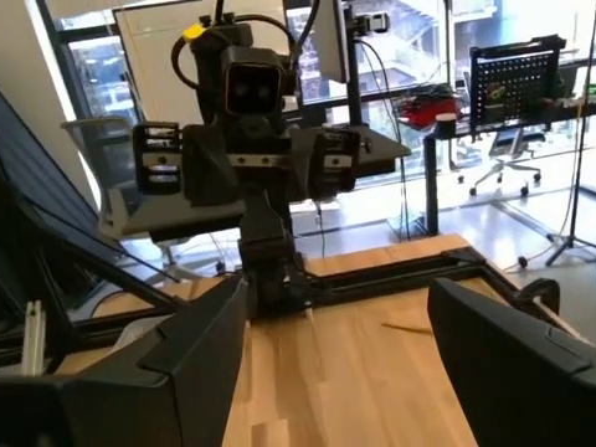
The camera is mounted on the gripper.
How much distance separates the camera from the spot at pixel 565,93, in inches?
Roughly 86.0 in.

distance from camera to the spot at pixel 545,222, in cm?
The camera is 268.6 cm from the spot at pixel 545,222.

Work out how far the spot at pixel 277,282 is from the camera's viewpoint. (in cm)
It's roughly 67.5 cm from the lens.

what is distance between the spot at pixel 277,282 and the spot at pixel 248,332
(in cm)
About 9.3 cm.

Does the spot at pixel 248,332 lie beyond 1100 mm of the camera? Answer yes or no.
no

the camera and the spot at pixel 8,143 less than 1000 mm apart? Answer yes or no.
no

